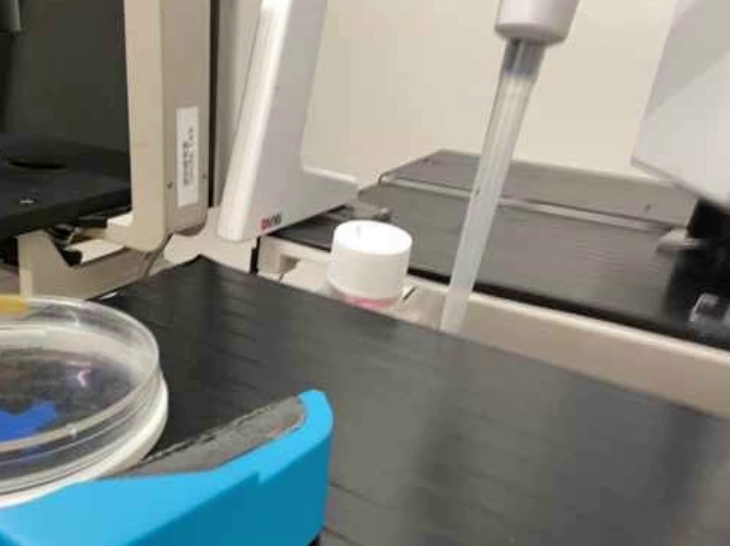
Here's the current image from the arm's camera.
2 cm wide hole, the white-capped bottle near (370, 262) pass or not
no
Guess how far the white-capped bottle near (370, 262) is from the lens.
The white-capped bottle near (370, 262) sits 12.6 in from the camera.
